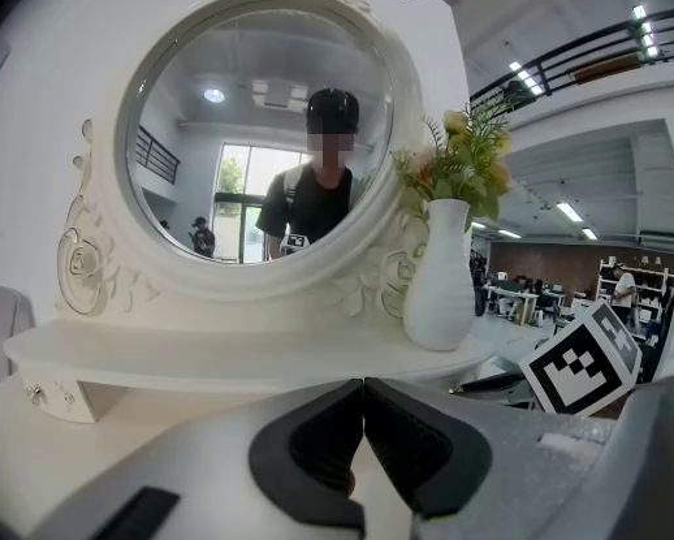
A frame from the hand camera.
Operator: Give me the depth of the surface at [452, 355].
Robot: 21.1 cm
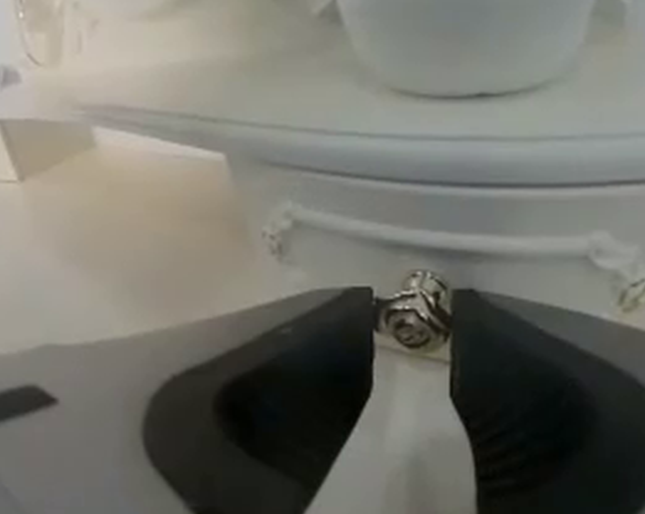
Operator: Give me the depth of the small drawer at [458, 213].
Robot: 10.3 cm
